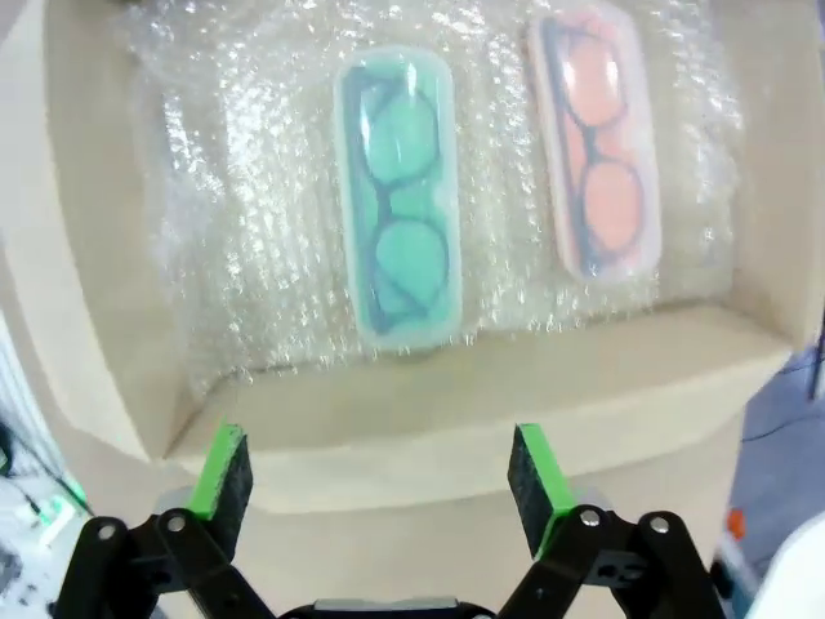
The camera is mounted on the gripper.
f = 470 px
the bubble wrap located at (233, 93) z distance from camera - 0.23 metres
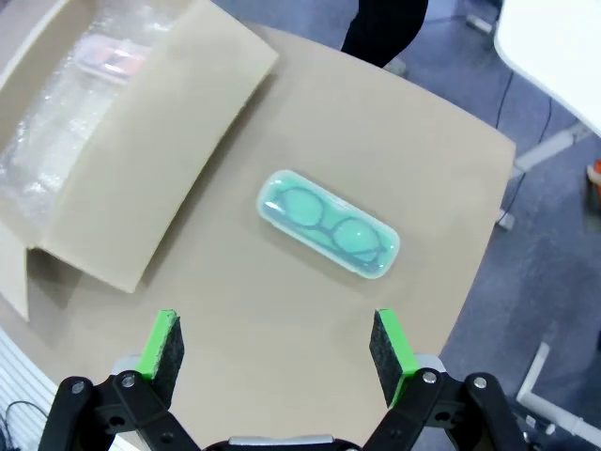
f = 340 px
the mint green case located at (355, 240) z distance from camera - 0.35 metres
